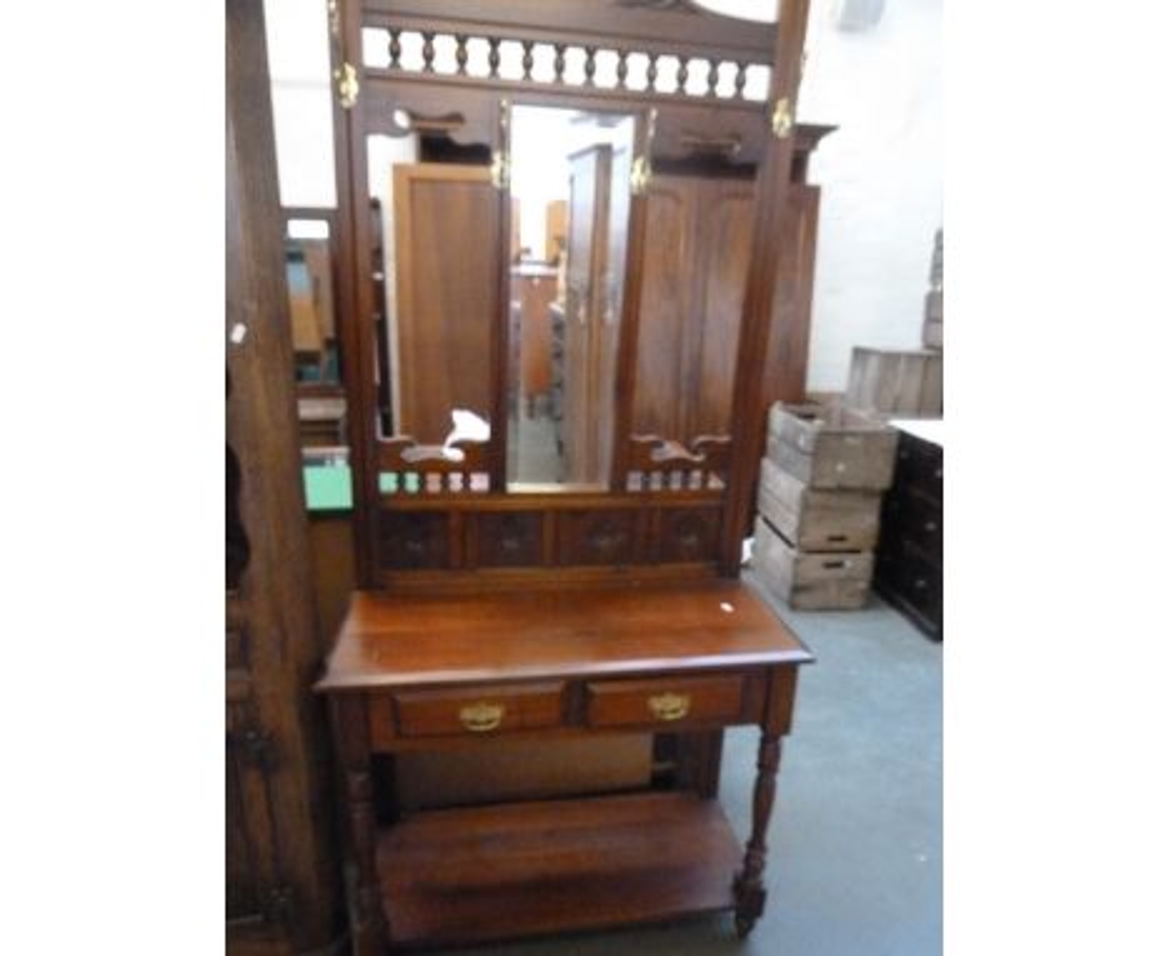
Please tell me the depth of the wooden crate at [831, 446] as seen from the camera. Answer in m. Tell me briefly.
Answer:
Roughly 3.48 m.
Estimate how far from the lens the row of small drawers is. Answer in m. Tell me briefly.
Answer:
Looks like 1.75 m.
How far back from the lens is the wooden tabletop in m? Tell me briefly.
Answer:
Maybe 1.82 m.
Quick one: depth of the stacked wooden crate at [821, 504] in m? Answer in a sentence.
Answer:
It's 3.55 m away.
